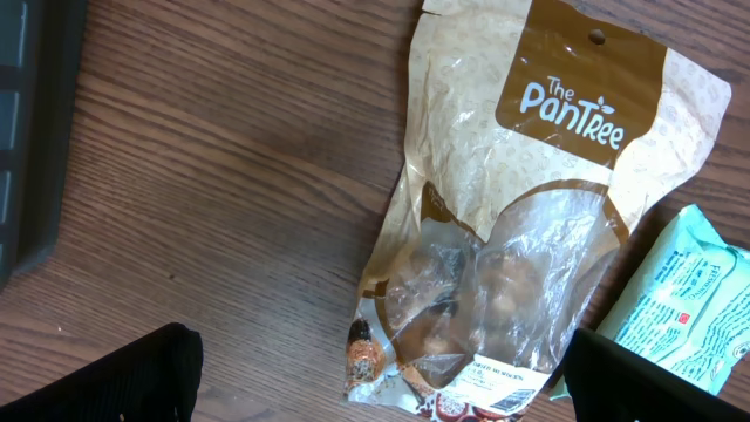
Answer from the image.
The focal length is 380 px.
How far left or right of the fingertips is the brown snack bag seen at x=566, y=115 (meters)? My estimate is 0.081 m to the right.
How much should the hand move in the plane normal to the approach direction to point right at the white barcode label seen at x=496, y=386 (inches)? Move the gripper 2.4 in to the right and 3.4 in down.
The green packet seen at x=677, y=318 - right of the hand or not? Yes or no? yes
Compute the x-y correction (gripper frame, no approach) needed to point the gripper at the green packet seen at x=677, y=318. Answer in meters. In the gripper's own frame, pointing the fingers straight at the green packet seen at x=677, y=318 calls for a shift of 0.152 m to the right and 0.059 m down.
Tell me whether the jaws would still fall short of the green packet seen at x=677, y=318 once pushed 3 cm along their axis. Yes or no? yes
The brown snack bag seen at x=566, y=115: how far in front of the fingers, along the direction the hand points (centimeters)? 9.0 cm forward.
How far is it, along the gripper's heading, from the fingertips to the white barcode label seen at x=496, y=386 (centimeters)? About 6.0 cm along the axis.
